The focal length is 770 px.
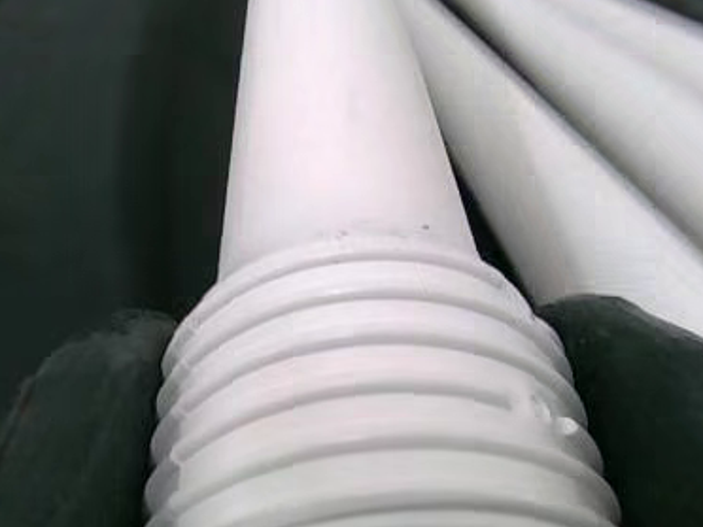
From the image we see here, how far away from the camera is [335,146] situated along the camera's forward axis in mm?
101

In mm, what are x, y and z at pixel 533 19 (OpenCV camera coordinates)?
(73, -98, 310)

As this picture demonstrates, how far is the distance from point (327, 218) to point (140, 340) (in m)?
0.027

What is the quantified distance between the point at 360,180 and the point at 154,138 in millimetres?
153

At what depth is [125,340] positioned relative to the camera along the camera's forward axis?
0.076m

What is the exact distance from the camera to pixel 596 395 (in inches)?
2.96

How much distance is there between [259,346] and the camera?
67 millimetres

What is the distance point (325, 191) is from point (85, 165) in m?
0.145

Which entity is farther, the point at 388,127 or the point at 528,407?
the point at 388,127

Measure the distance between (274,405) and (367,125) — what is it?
5.4 centimetres

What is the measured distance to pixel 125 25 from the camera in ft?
1.006

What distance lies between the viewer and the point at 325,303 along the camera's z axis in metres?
0.069

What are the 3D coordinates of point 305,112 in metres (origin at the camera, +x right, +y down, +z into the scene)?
(-0.007, -0.022, 0.109)

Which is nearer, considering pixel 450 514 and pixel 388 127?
pixel 450 514

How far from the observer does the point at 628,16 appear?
28.8cm

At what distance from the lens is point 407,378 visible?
62mm

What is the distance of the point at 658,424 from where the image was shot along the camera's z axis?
0.221ft

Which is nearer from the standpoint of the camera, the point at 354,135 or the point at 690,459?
the point at 690,459

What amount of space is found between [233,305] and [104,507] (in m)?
0.022

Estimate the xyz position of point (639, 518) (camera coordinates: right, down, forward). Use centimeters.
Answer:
(2.5, 2.2, 6.8)

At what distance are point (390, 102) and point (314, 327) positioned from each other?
0.054m
